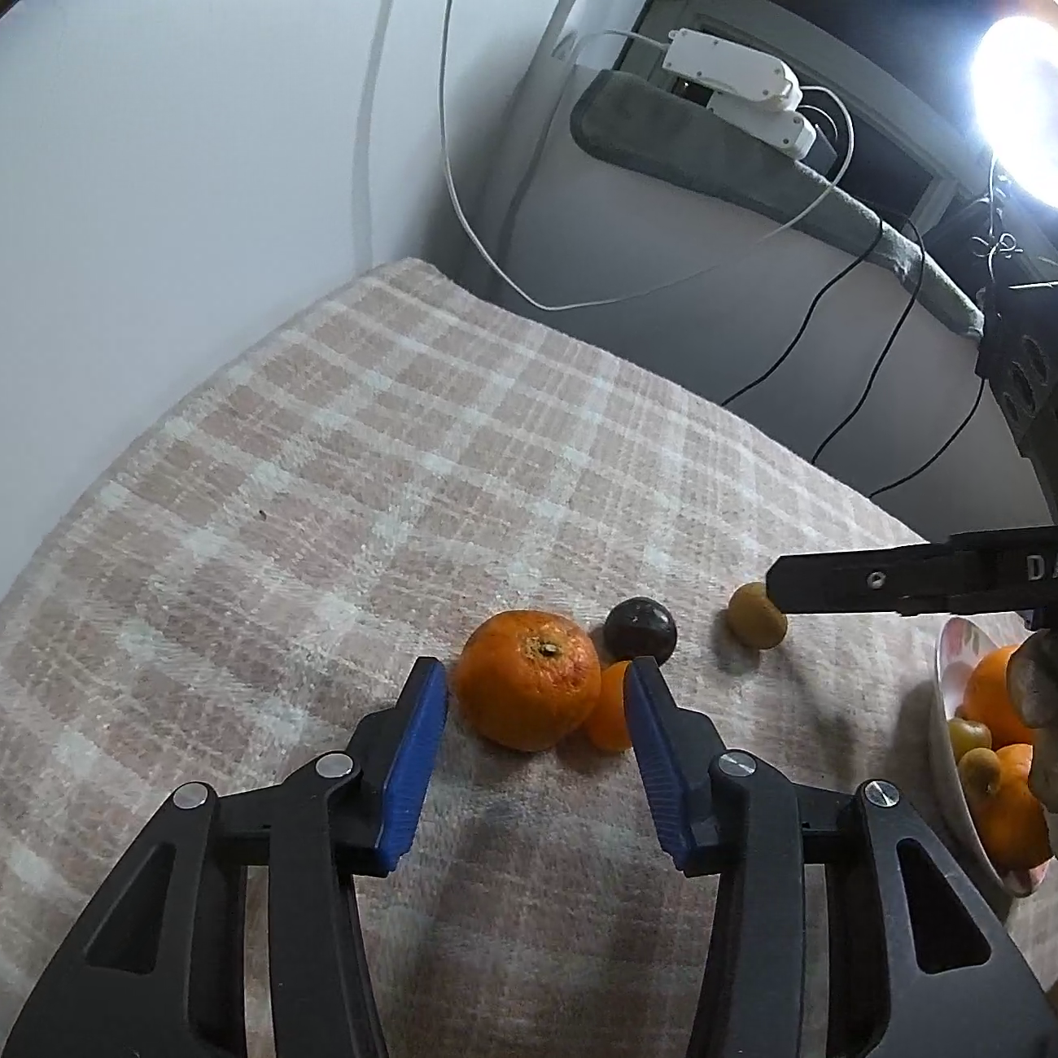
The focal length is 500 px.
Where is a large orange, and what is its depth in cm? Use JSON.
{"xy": [526, 681], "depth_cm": 12.0}
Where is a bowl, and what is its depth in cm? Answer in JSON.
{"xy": [955, 674], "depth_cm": 21.3}
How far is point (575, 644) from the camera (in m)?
0.130
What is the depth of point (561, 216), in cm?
38.3
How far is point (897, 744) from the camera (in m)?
0.185
